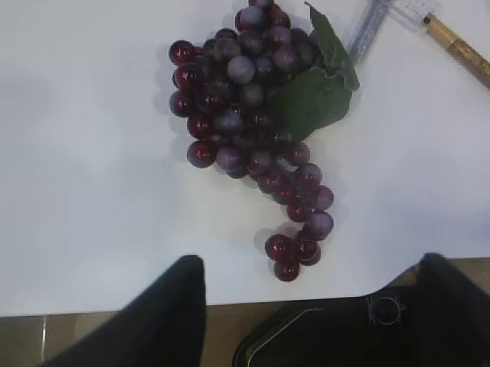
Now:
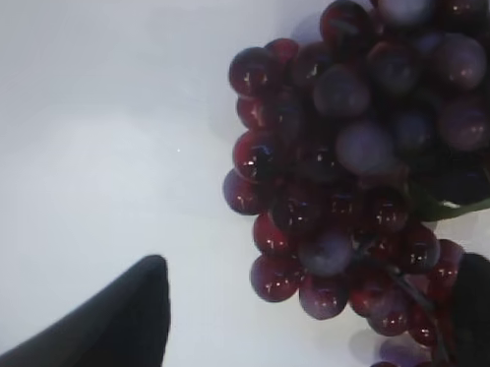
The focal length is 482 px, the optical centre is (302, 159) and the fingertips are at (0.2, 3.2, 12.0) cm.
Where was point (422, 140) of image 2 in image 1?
[269, 70]
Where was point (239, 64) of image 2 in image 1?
[175, 46]
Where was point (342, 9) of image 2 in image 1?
[225, 30]
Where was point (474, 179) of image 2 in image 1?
[296, 84]
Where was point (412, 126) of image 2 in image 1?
[263, 64]
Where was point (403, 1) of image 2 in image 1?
[251, 15]
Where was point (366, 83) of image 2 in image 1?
[239, 45]
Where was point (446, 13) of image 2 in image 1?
[271, 22]
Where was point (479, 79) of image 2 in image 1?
[289, 40]
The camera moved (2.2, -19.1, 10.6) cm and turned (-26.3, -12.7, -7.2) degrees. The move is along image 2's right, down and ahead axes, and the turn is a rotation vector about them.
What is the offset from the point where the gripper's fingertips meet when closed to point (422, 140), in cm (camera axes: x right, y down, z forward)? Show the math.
Match in image 1: (269, 70)
Lens distortion: small
Without the rotation = (269, 70) rotated by (26.3, 12.7, 7.2) degrees = (414, -202)
Disparity in y = -202 - 140 = -342 px
Pixels from centre = -202 - 159 = -361 px
Depth = (focal length * move down - pixels from centre * move ahead) / disparity = (482 * (-19.1) - (-361) * 10.6) / (-342) = (-9206.2 - (-3826.6)) / (-342) = -5379.6 / (-342) = 15.7 cm
Right of the camera = (x - centre x) * depth / focal length = (422 - 302) * 15.7 / 482 = 3.9 cm
Down from the camera = (y - centre y) * depth / focal length = (140 - 159) * 15.7 / 482 = -0.6 cm
Offset = (right, down, depth) - fingertips = (3.9, -0.6, 15.7) - (0.2, 3.2, 12.0) = (3.7, -3.8, 3.7) cm
If I closed now, would that point be between the fingertips? no
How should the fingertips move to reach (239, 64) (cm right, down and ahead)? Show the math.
Match in image 1: (175, 46)
Lens distortion: small
Without the rotation = (175, 46) rotated by (26.3, 12.7, 7.2) degrees = (303, -242)
Disparity in y = -242 - 64 = -306 px
Pixels from centre = -242 - 159 = -401 px
Depth = (focal length * move down - pixels from centre * move ahead) / disparity = (482 * (-19.1) - (-401) * 10.6) / (-306) = (-9206.2 - (-4250.6)) / (-306) = -4955.6 / (-306) = 16.2 cm
Right of the camera = (x - centre x) * depth / focal length = (239 - 302) * 16.2 / 482 = -2.1 cm
Down from the camera = (y - centre y) * depth / focal length = (64 - 159) * 16.2 / 482 = -3.2 cm
Offset = (right, down, depth) - fingertips = (-2.1, -3.2, 16.2) - (0.2, 3.2, 12.0) = (-2.3, -6.4, 4.2) cm
If I closed now, would that point be between the fingertips? no
